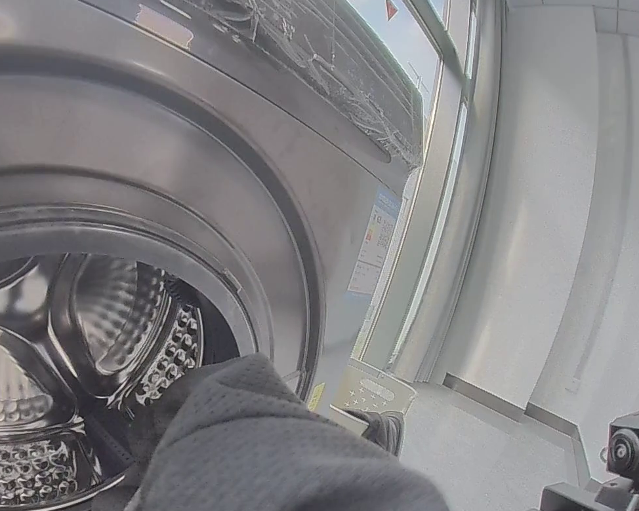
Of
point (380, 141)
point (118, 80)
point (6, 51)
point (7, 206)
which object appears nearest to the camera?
point (6, 51)

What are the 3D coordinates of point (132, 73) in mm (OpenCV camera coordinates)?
(-81, -87, 131)

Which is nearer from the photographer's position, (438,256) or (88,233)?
(88,233)

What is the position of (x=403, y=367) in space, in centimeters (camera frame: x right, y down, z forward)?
(54.2, 68.5, 213.8)

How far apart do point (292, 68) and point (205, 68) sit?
64mm

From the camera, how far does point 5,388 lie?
12.64 inches

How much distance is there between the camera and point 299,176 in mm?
239

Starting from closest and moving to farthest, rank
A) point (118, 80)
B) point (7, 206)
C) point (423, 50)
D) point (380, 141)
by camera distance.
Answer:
1. point (7, 206)
2. point (118, 80)
3. point (380, 141)
4. point (423, 50)

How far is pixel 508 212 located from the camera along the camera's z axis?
227.1 cm

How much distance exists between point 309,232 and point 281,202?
0.041 meters

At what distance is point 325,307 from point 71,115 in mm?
254

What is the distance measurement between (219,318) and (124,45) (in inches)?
7.30

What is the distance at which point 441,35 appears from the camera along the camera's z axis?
6.231 feet

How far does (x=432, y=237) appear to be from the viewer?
7.100 ft

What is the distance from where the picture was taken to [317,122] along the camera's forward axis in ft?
0.782

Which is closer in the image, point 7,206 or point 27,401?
point 7,206

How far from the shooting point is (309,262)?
28.1 cm

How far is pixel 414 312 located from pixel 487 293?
56.3 cm

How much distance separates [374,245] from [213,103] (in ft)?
0.758

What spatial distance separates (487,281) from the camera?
230.2cm

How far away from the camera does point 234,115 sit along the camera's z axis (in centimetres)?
18.2

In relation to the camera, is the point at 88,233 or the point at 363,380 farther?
the point at 363,380

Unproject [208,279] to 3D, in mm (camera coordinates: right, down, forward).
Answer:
(-68, 15, 204)
